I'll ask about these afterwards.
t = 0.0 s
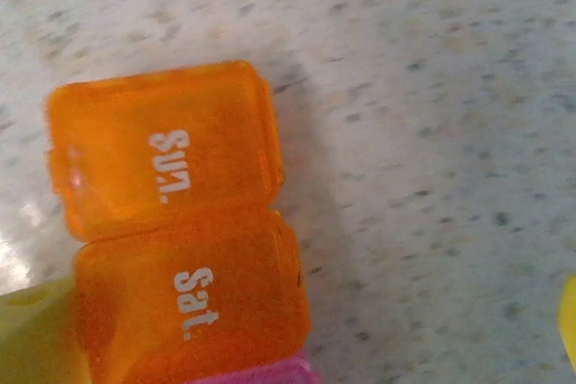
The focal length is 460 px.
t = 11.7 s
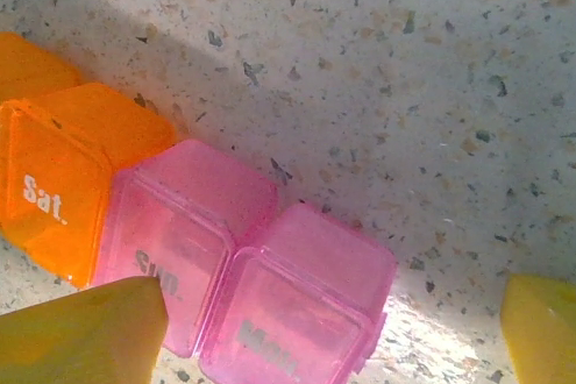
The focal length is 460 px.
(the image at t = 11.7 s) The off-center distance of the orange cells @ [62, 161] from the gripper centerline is 2.2 inches left.
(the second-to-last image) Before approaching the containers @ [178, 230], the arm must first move 1.2 inches left and 0.6 inches up.
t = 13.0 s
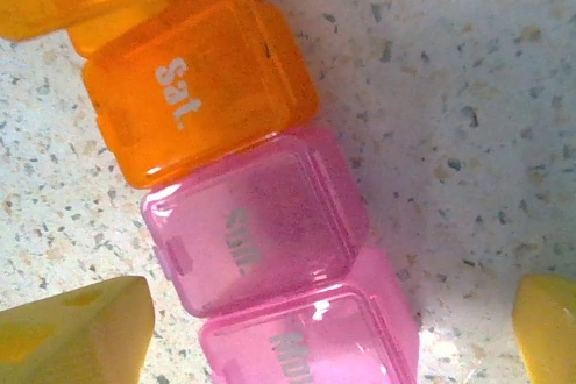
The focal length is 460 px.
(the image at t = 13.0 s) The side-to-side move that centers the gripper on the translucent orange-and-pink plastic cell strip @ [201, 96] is 1.0 inches left.
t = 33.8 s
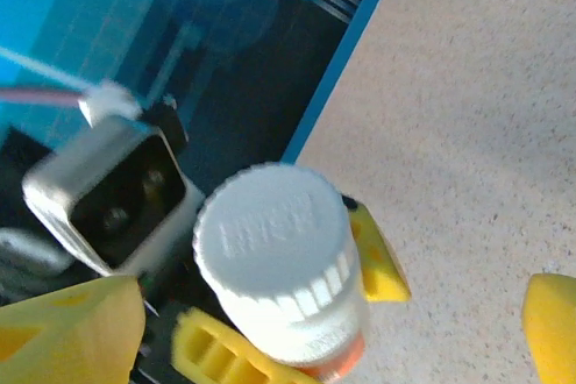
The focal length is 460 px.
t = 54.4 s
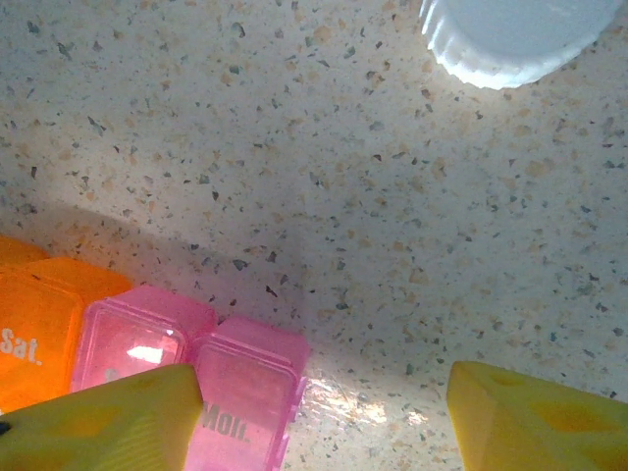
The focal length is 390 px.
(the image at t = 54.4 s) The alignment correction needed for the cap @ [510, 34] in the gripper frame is 1.6 inches right and 3.0 inches up.
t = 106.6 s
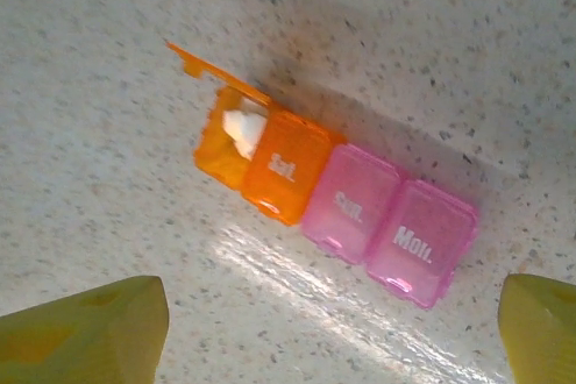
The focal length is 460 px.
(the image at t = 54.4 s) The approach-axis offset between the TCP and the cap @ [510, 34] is 1.0 inches.
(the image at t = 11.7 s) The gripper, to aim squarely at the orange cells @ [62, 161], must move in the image up.
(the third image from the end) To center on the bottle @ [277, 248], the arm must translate left.
